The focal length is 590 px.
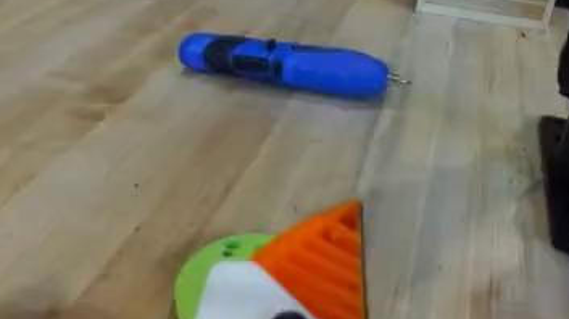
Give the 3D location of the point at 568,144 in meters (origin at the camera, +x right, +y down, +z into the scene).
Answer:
(0.232, -0.013, 0.455)

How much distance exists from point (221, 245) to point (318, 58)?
25.2 centimetres

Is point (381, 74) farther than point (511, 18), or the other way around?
point (511, 18)

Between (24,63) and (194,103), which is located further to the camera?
(24,63)

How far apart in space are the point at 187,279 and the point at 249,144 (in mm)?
179

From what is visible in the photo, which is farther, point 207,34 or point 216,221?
point 207,34

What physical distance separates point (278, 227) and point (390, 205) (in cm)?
9.1

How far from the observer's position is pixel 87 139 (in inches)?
19.88

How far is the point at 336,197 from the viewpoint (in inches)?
17.79

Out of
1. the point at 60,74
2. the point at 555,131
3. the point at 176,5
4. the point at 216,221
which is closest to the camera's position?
the point at 216,221

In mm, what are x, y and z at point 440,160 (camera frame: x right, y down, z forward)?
(137, 0, 502)

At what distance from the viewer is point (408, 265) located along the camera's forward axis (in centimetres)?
39.1

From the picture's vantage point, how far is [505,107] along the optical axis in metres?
0.59

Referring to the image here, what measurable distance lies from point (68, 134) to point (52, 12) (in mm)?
275

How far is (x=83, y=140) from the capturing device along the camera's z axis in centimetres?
50.2

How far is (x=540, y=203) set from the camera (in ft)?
1.49

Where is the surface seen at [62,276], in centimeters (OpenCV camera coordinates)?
(-13.3, 7.1, 37.7)

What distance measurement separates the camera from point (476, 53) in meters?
0.70

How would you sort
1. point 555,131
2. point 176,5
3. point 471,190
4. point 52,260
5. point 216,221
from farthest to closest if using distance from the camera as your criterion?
point 176,5, point 555,131, point 471,190, point 216,221, point 52,260

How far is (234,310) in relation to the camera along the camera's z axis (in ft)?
0.46

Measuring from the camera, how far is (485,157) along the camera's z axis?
509mm

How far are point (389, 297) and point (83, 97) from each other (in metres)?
0.34

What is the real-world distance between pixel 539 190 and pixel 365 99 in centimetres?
19.8
